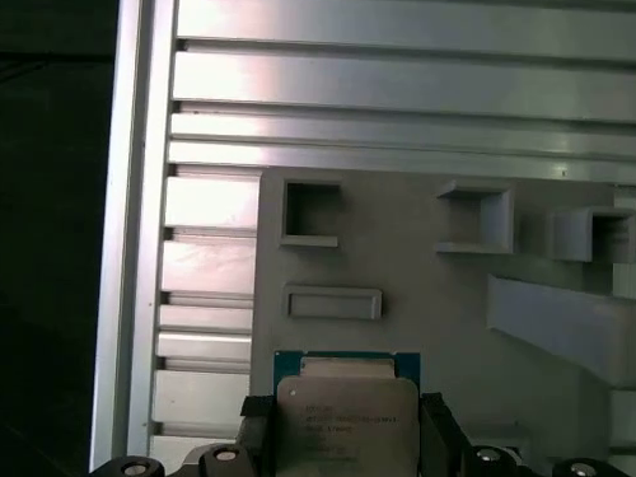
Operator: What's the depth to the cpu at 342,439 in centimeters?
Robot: 15.2 cm.
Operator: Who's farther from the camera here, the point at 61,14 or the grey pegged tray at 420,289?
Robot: The point at 61,14.
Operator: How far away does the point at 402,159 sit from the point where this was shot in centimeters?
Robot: 31.5 cm.
